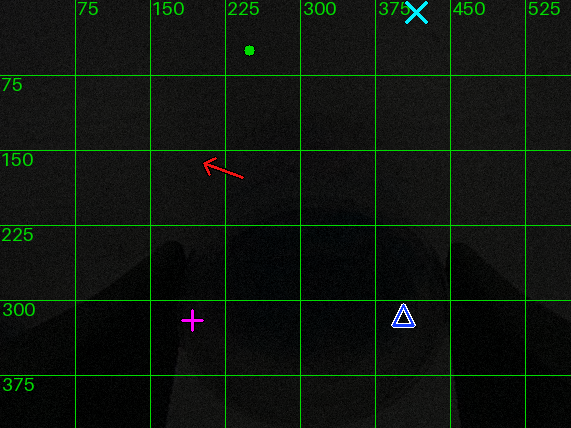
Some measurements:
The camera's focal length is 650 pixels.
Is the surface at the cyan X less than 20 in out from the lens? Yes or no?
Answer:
yes
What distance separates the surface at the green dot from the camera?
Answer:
roughly 7.0 in
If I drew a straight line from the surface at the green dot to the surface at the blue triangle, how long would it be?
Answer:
roughly 3.4 in
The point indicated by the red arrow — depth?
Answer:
roughly 7.5 in
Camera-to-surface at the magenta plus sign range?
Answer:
roughly 5.3 in
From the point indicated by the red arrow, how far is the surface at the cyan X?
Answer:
roughly 2.9 in
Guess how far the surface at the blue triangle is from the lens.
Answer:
roughly 5.1 in
